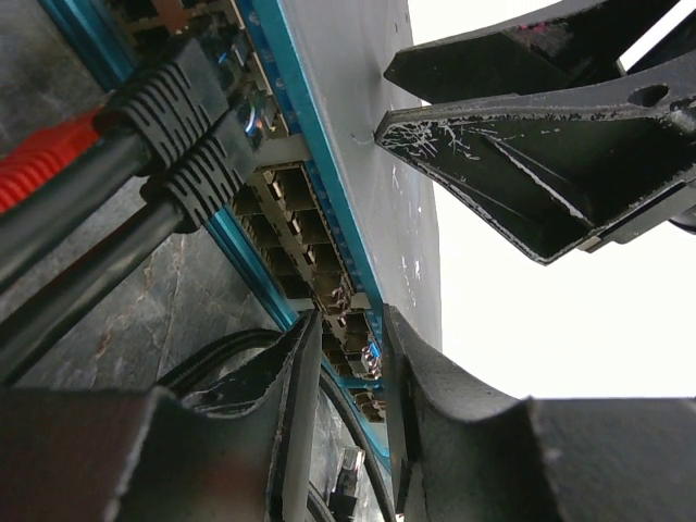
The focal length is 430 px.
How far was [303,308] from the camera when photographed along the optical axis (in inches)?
6.25

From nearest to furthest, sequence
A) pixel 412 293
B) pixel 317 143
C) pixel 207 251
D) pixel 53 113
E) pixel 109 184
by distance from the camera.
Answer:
pixel 109 184 < pixel 53 113 < pixel 317 143 < pixel 207 251 < pixel 412 293

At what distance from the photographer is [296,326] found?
0.12m

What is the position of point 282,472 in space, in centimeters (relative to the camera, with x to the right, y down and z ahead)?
(-1.3, 3.7, 7.5)

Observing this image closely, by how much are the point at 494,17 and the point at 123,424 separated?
0.61 metres

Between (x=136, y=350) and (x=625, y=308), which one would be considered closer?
(x=136, y=350)

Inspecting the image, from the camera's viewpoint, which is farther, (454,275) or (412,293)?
(454,275)

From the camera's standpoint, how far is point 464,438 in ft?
0.15

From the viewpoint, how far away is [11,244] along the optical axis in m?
0.05

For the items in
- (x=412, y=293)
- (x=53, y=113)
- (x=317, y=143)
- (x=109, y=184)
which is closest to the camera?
(x=109, y=184)

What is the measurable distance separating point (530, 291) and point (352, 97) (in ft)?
2.23

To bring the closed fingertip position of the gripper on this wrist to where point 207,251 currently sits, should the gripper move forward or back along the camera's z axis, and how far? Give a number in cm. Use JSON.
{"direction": "back", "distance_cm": 2.6}

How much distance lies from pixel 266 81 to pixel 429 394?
71mm

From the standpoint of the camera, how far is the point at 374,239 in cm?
14.1

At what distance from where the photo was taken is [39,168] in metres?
0.06

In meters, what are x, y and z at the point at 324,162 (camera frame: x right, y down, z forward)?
(-0.007, -0.024, 0.104)

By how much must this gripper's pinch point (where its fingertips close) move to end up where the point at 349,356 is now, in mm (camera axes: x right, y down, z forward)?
(0, 18, 20)

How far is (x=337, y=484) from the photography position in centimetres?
20.1

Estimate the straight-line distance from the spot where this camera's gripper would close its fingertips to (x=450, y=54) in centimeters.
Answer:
11.4

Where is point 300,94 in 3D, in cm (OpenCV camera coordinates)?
(-1.1, -3.6, 9.0)

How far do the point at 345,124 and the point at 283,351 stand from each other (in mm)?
61

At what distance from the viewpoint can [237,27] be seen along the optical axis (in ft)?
0.27

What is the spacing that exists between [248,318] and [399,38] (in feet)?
0.66

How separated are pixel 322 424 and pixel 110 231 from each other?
0.14 metres

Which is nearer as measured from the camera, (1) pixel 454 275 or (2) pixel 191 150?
(2) pixel 191 150

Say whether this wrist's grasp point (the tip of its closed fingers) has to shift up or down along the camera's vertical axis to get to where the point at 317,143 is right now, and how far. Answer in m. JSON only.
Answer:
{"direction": "up", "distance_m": 0.047}

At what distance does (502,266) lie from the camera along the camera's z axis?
0.73 m
